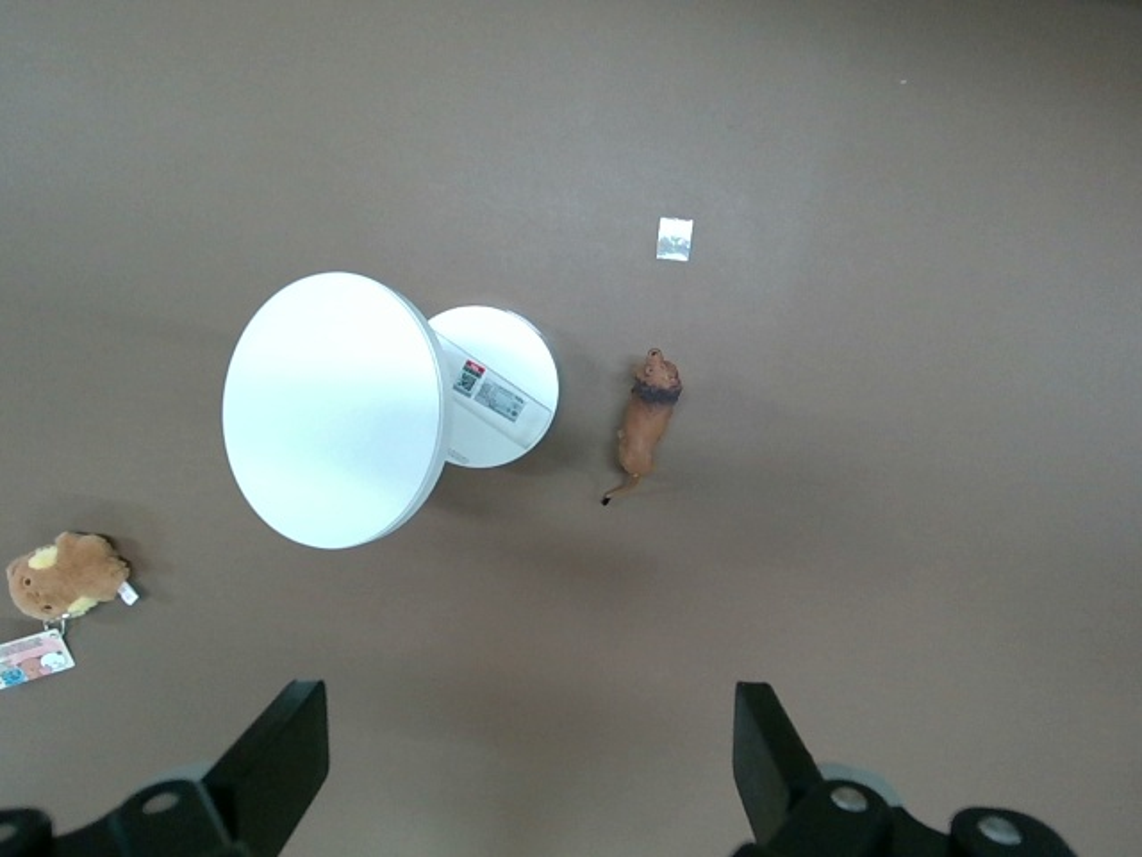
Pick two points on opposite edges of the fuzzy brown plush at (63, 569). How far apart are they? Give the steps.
Physical size: about 5.9 cm
Opposite edges: (51, 544), (85, 611)
Apparent size = sqrt((85 - 51)^2 + (611 - 544)^2) = 75 px
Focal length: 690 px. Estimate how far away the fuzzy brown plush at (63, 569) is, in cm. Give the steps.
Distance = focal length * physical size / apparent size = 690 * 5.9 / 75 = 54.3 cm
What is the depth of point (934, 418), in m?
0.532
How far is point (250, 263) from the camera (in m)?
0.515
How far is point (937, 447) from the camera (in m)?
0.536
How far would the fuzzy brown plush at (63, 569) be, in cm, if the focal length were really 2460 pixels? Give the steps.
Distance = focal length * physical size / apparent size = 2460 * 5.9 / 75 = 193.5 cm
